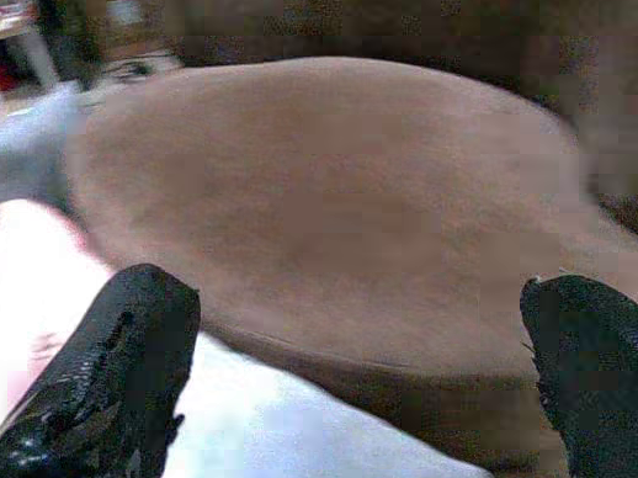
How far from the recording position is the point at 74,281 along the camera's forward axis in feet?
1.49

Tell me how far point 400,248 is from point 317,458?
0.525 feet

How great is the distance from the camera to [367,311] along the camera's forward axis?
0.35 m

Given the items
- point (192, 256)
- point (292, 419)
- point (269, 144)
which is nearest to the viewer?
point (292, 419)

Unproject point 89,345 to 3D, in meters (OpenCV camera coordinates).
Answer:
(-0.032, 0.015, 0.069)

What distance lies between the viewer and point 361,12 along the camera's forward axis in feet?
2.62

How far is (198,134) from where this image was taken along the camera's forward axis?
528 mm

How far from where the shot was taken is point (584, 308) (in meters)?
0.08

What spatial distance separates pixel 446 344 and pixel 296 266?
4.75 inches

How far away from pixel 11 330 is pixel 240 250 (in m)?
0.24

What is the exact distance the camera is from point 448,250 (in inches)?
14.84

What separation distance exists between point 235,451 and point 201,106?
0.40m

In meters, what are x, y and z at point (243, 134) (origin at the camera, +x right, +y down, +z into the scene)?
(-0.077, -0.107, 0.514)

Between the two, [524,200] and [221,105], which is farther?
[221,105]

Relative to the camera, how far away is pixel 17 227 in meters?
0.55

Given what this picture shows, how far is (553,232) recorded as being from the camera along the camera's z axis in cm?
39.8

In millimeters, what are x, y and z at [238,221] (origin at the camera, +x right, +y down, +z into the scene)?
(-67, -15, 415)

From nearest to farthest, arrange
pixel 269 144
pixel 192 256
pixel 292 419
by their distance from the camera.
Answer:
pixel 292 419
pixel 192 256
pixel 269 144

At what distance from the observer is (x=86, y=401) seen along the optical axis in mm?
61

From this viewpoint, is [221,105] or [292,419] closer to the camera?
[292,419]

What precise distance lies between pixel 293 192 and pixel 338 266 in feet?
0.31

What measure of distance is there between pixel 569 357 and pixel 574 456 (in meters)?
0.02

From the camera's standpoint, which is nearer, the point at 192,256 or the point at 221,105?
the point at 192,256
